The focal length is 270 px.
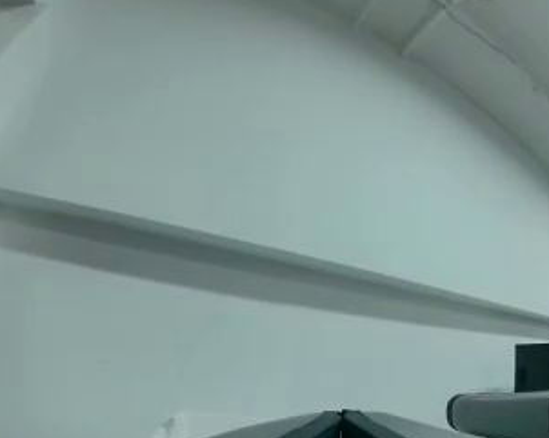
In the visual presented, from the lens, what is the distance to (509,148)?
185.1 centimetres

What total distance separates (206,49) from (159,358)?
1.242m

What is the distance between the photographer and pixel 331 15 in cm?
160.3

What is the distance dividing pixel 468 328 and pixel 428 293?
0.409 metres

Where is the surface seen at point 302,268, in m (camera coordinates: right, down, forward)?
(0.110, 0.198, 1.103)

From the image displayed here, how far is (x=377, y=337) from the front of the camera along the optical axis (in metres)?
1.068

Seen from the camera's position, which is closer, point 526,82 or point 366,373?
point 366,373

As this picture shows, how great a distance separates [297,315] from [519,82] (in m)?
2.391

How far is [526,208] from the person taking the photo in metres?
1.617

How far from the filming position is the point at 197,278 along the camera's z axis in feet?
3.222

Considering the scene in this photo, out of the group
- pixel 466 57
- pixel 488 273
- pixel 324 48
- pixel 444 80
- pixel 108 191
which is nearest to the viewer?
pixel 108 191

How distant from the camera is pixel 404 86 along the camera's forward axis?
1.553 metres

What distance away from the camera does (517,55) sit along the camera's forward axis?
1.479 meters

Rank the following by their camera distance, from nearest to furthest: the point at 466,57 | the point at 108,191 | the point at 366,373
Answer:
the point at 108,191 < the point at 366,373 < the point at 466,57

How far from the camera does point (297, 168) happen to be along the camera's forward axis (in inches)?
42.37

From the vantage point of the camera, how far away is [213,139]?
1025mm

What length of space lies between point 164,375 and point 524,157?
311.3cm

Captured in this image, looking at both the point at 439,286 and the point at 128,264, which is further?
the point at 439,286

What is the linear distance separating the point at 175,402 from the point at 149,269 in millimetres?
457

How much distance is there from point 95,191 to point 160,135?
0.286m

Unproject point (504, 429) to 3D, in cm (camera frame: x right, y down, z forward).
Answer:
(10.6, 9.9, 7.6)

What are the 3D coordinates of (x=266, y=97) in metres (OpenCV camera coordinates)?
(-0.047, -0.516, 1.170)

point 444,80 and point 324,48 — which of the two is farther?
point 444,80
